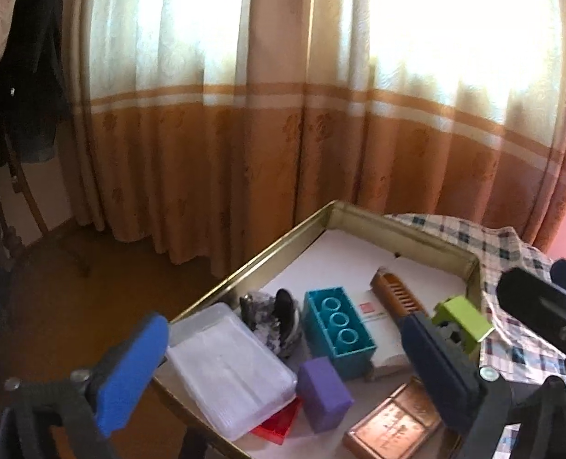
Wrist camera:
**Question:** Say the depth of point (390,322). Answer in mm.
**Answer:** 202 mm

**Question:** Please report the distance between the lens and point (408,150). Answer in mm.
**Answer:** 646 mm

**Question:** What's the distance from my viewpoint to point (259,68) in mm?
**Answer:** 579 mm

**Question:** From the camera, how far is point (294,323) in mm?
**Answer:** 183 mm

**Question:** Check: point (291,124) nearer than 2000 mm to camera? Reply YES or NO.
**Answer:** YES

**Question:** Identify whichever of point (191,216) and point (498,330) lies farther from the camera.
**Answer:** point (191,216)

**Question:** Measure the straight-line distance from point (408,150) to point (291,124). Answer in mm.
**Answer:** 307 mm

